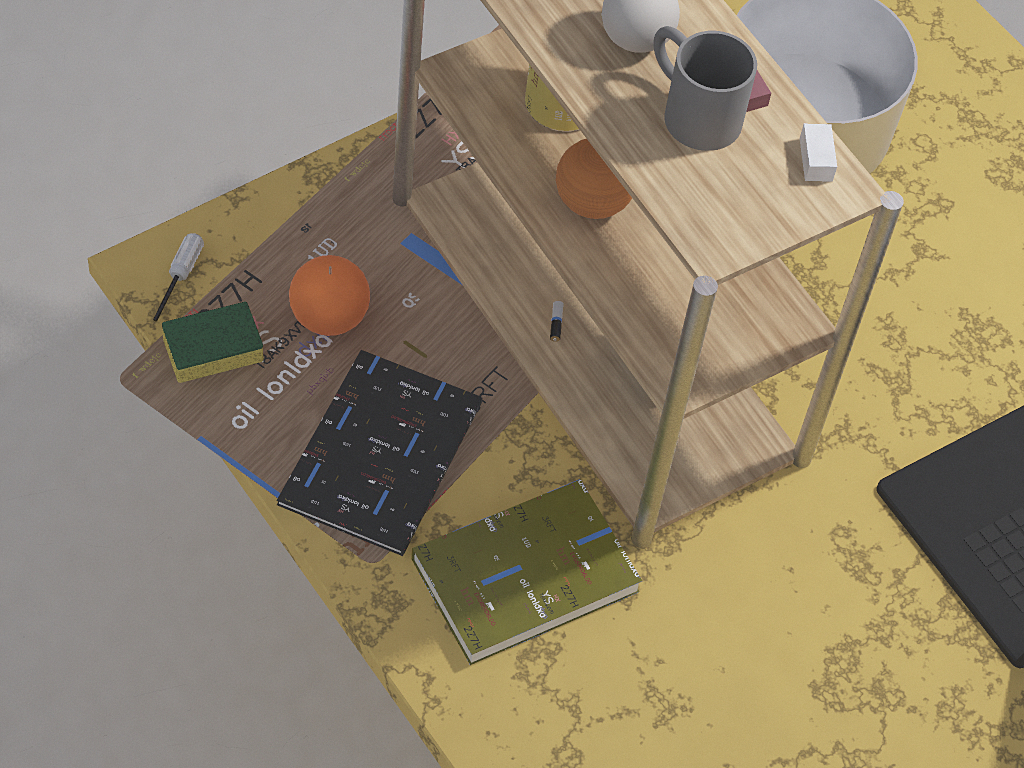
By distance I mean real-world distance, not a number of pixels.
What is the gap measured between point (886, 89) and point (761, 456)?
498 millimetres

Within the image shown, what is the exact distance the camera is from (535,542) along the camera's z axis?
214.1cm

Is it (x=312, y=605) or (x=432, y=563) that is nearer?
(x=432, y=563)

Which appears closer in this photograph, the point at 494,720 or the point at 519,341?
the point at 494,720

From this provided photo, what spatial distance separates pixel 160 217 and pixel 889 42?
1.118 metres

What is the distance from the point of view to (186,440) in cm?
292.1

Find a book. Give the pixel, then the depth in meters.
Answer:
(525, 571), 2.123 meters

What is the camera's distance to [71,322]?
9.870 ft

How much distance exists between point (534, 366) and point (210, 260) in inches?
13.83

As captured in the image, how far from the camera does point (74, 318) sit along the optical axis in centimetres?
301.2

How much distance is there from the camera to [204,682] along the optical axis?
8.974 ft

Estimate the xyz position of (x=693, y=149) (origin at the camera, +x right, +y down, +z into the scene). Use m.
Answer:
(0.153, -0.197, 1.913)

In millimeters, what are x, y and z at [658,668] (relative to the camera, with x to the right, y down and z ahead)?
(135, 263, 2103)

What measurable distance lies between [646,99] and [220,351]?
20.99 inches

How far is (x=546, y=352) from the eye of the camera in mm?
2278

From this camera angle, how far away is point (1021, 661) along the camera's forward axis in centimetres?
211.4

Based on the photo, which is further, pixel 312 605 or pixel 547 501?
pixel 312 605

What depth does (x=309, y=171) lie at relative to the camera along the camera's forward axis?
2.394m
